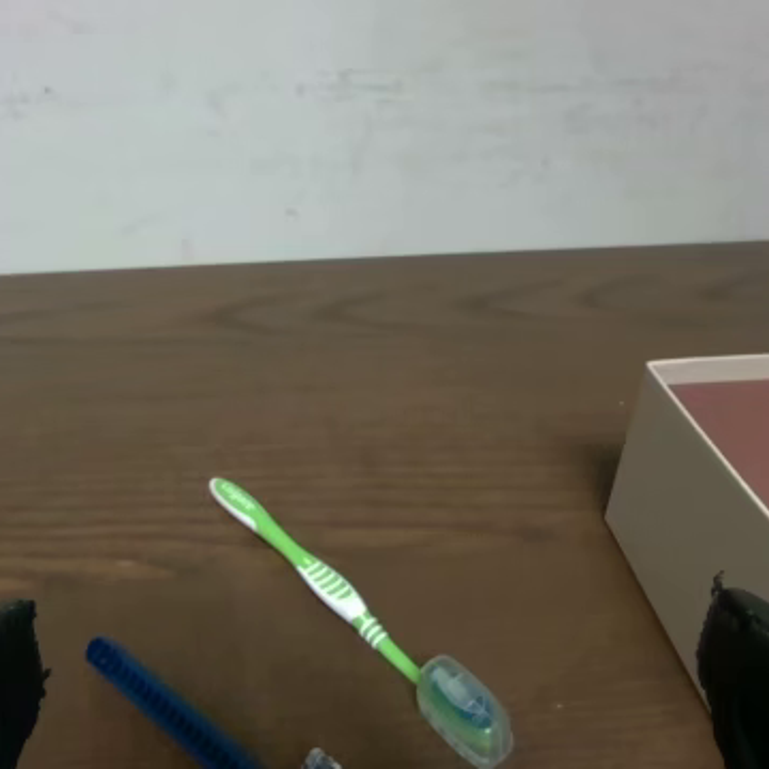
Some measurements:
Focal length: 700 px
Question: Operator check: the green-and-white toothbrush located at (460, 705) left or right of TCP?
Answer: Right

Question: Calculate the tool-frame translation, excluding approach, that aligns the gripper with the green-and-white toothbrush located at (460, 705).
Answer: Right by 1.4in; down by 5.1in

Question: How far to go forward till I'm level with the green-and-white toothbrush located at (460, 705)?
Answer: 3.7in

